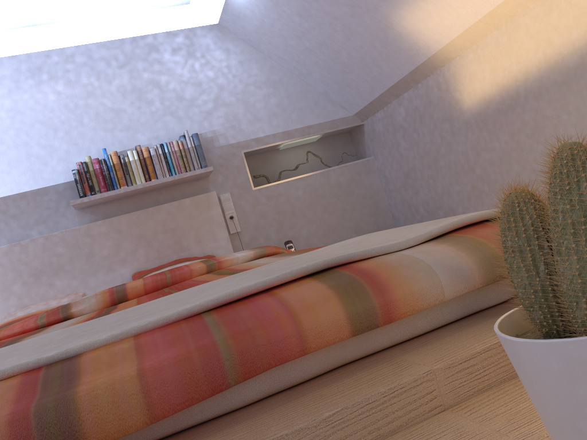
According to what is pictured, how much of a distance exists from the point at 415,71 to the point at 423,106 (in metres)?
0.23

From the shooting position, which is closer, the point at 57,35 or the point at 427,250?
the point at 427,250

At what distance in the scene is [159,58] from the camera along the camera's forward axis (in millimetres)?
3621

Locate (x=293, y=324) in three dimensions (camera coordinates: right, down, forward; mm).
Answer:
(0, 139, 678)

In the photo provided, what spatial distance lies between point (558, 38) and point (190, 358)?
2254mm

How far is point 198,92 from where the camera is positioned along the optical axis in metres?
3.67

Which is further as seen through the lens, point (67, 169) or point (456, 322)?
point (67, 169)

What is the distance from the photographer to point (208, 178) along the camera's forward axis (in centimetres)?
363

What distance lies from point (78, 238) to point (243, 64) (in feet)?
5.63

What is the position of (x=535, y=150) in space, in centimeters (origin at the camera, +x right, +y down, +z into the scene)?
(119, -34, 250)

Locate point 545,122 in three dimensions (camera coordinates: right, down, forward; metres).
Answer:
(1.19, -0.46, 2.40)

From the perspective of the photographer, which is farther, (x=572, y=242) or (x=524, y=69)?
(x=524, y=69)

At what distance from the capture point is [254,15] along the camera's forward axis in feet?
11.3

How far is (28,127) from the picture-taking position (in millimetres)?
3327

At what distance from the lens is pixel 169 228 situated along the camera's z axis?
341 cm

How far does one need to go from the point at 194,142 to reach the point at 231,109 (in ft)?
1.56

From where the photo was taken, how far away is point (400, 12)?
274 cm

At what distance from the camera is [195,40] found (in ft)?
12.2

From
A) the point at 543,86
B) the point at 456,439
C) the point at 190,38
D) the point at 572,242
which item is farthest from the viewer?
the point at 190,38

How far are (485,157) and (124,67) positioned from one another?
97.2 inches

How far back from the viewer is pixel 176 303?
869 millimetres

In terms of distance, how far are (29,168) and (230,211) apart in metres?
1.34

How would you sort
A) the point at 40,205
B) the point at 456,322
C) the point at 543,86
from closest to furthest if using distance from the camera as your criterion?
the point at 456,322, the point at 543,86, the point at 40,205
